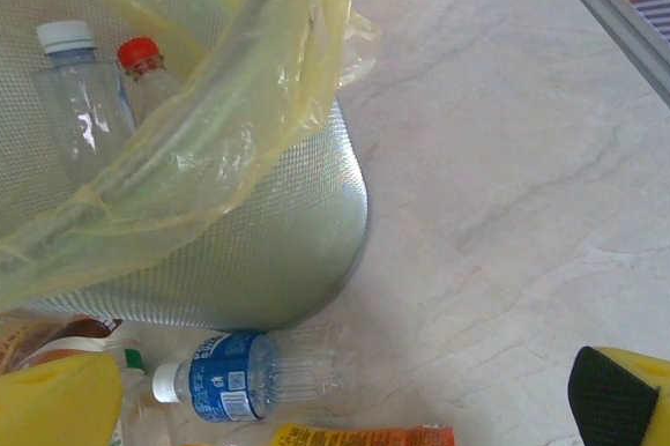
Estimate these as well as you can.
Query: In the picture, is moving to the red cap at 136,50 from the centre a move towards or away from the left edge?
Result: towards
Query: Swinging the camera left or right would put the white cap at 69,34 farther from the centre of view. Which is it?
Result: right
